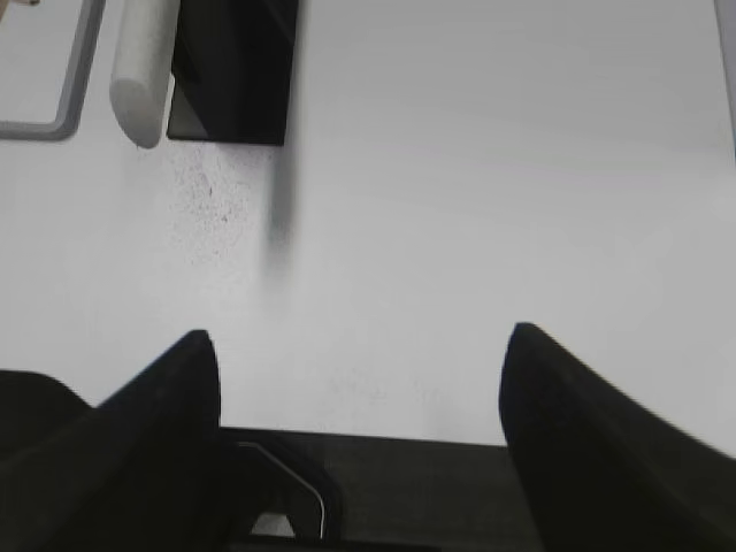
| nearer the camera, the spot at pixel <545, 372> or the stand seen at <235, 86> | the spot at pixel <545, 372> |
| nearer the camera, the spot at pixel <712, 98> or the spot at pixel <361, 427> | the spot at pixel <361, 427> |
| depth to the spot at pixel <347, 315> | 35.2 centimeters |
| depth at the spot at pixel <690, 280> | 35.9 centimeters |
